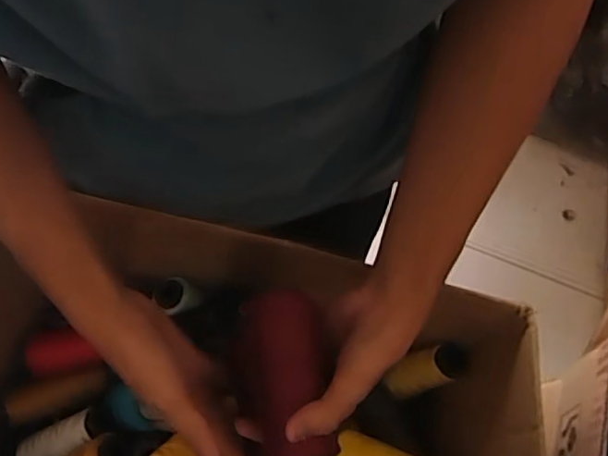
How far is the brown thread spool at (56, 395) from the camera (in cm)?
54.4
